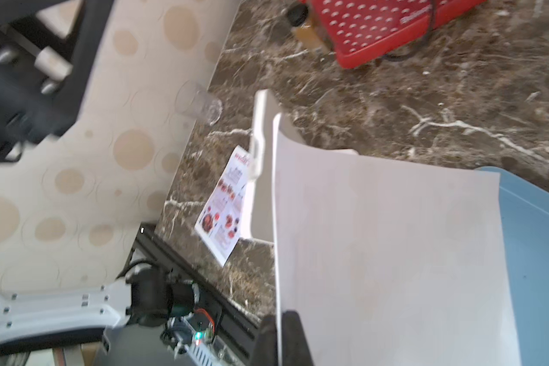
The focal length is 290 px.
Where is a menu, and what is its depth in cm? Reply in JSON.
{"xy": [216, 225], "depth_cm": 64.2}
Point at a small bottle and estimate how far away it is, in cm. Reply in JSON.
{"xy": [305, 29], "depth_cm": 52.4}
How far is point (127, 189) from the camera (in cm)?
78.6
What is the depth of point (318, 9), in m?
0.426
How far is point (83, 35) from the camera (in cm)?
16.4
